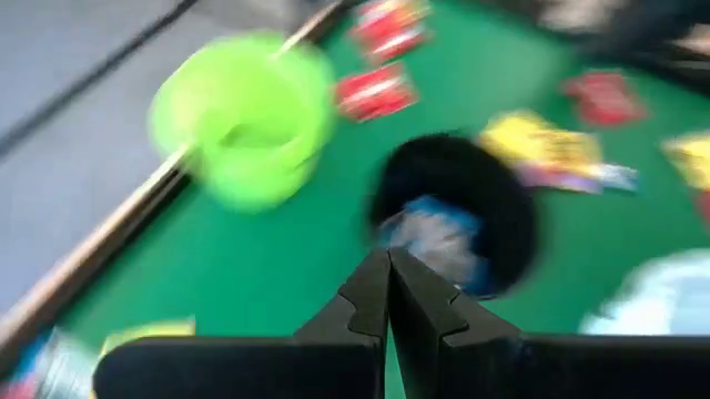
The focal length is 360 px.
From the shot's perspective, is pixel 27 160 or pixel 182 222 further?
pixel 27 160

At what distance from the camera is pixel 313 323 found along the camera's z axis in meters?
0.062

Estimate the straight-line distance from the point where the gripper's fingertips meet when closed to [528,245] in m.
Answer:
0.238

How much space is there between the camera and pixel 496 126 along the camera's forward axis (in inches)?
18.44

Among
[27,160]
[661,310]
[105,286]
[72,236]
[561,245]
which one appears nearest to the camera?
[661,310]

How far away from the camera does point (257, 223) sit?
1.307ft

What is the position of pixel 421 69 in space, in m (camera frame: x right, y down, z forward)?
(0.091, -0.192, 0.513)

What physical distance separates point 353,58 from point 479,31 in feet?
0.668

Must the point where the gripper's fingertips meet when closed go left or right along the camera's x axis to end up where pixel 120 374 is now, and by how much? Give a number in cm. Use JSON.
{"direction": "left", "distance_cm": 3.4}

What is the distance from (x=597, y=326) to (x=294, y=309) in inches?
11.93

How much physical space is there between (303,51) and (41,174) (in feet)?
4.622

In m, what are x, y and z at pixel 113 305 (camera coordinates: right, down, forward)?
(-0.243, 0.101, 0.354)

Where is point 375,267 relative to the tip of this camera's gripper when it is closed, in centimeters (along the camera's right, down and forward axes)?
(-0.6, -0.3, -2.1)

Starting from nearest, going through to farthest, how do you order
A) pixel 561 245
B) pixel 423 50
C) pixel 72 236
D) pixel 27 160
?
1. pixel 561 245
2. pixel 423 50
3. pixel 72 236
4. pixel 27 160

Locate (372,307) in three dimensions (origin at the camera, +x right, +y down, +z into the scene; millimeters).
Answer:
(3, 20, 68)

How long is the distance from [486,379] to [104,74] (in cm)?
200.7

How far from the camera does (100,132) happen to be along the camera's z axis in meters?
1.448

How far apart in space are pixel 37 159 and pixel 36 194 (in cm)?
16.3

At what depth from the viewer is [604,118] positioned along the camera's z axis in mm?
471

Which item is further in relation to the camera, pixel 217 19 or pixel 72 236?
pixel 217 19

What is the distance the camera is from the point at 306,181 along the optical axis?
425 mm

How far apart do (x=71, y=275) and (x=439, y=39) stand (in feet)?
1.803

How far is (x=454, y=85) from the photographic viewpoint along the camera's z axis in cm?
50.0

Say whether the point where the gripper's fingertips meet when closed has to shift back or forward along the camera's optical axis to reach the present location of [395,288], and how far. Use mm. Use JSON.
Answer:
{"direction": "back", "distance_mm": 24}

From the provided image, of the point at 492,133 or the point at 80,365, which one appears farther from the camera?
the point at 492,133

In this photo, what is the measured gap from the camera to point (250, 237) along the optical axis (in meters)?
0.391

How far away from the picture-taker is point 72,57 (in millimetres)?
1621
